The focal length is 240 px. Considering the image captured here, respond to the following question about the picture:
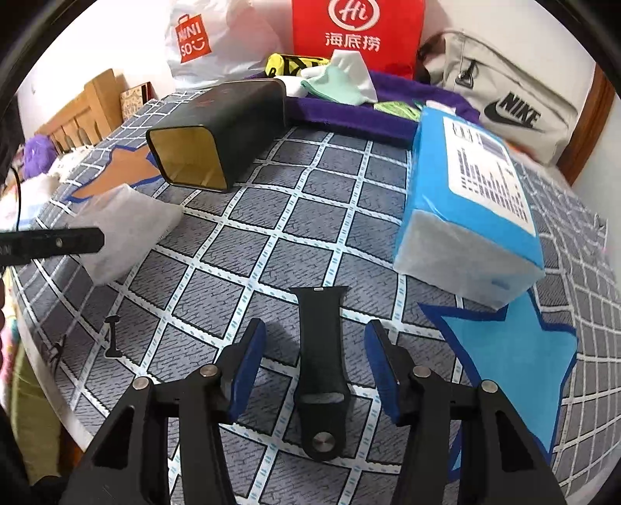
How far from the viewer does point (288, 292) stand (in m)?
0.133

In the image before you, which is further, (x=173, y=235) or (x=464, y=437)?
(x=173, y=235)

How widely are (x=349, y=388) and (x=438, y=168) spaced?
12.5 cm

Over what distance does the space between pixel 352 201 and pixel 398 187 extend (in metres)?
0.047

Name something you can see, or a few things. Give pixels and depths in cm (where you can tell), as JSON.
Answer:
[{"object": "white bag", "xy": [202, 43]}, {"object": "black watch strap", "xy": [321, 364], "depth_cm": 11.2}, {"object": "red bag", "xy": [357, 35]}, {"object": "checked bed cover", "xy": [248, 248], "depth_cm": 14.8}, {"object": "grey NIKE bag", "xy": [505, 108]}, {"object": "blue tissue pack", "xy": [473, 194], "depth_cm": 10.1}]

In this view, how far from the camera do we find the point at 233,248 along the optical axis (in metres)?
0.149

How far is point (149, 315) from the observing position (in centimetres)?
12.0

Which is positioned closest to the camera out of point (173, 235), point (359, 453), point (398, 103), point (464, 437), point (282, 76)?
point (464, 437)

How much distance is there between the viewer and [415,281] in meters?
0.139

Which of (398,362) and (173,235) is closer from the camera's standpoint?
(398,362)

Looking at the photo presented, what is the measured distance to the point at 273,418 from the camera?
0.322 ft

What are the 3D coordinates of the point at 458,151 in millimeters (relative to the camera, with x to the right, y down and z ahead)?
(93, -74, 124)

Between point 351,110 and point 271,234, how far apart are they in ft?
0.509

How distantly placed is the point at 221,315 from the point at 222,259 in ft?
0.123

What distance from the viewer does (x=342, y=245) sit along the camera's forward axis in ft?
0.496

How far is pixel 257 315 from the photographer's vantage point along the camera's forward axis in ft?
0.411

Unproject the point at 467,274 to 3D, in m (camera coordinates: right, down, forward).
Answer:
(0.085, 0.005, 0.115)

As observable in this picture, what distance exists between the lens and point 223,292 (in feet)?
0.432
